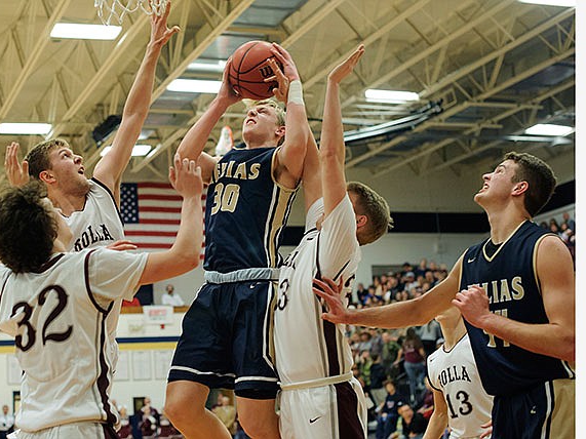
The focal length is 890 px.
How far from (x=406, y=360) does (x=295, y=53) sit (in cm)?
646

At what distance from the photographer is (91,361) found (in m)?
3.48

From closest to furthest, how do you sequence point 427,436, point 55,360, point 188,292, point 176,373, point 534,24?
point 55,360 → point 176,373 → point 427,436 → point 534,24 → point 188,292

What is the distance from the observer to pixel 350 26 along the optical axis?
15.9m

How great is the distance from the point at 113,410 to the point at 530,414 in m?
1.80

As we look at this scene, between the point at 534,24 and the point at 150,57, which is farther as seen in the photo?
the point at 534,24

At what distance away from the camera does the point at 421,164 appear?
27.0m

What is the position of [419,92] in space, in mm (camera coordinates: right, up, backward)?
(2847, 2859, -20081)

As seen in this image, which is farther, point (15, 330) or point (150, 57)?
point (150, 57)

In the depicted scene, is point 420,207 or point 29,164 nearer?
point 29,164

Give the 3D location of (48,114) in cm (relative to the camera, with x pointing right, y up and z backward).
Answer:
(-551, 237, -1990)

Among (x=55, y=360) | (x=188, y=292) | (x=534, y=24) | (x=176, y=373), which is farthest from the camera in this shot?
(x=188, y=292)

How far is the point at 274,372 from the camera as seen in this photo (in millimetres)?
4538

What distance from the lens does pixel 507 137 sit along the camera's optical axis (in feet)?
72.0

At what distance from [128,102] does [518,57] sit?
49.5 feet

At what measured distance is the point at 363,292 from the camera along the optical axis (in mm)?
23655

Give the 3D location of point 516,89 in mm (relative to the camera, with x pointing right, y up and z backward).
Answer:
(4841, 2810, -19311)

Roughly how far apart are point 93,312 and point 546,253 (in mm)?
1939

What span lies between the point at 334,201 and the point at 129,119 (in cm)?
131

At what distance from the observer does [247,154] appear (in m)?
4.97

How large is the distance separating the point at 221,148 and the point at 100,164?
7.09 metres

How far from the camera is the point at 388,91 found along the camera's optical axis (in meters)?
18.8

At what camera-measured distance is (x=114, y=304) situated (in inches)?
153
